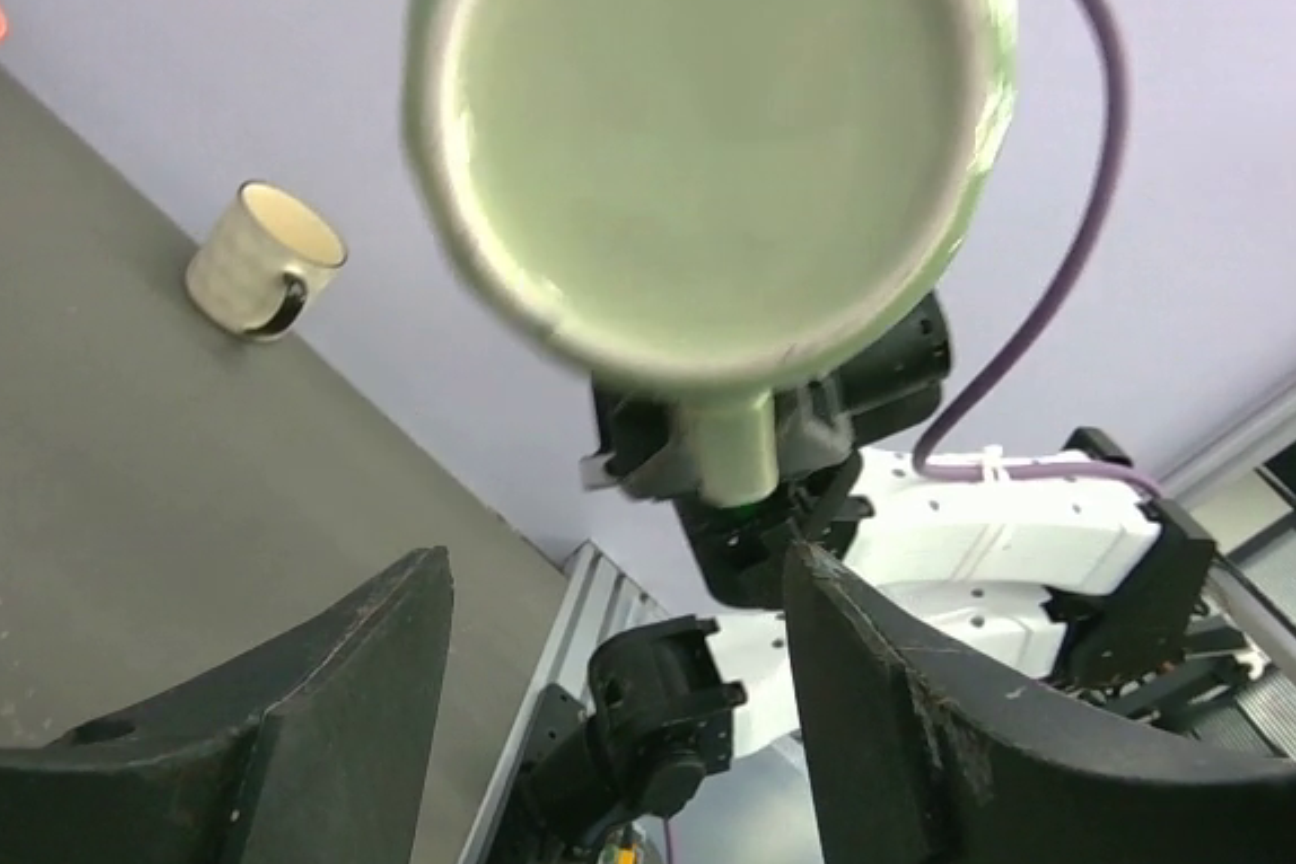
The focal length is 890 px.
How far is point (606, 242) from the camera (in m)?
0.12
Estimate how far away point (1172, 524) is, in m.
0.44
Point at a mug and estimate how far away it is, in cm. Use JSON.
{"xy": [272, 253], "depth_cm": 61.4}
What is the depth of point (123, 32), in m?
0.71
